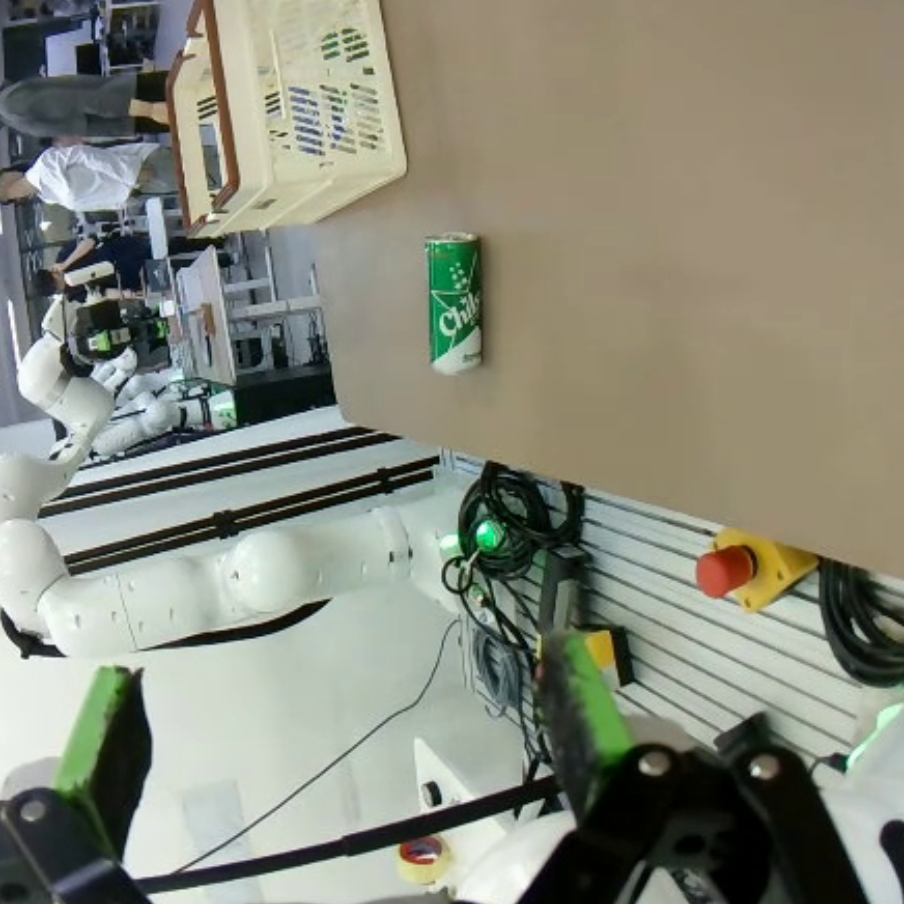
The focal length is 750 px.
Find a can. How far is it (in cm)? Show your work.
Pixel: (450, 253)
Edges: (451, 233), (458, 371)
Span in the image = √((458 − 451)² + (371 − 233)²) = 138 px
Physical span ≈ 13.7 cm
Depth = focal length × physical span / span in the image = 750 × 13.7 / 138 = 74.5 cm
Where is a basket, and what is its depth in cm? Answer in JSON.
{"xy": [280, 88], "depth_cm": 73.4}
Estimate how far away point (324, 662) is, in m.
2.005
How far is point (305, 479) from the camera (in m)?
1.781
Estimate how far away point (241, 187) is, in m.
0.753
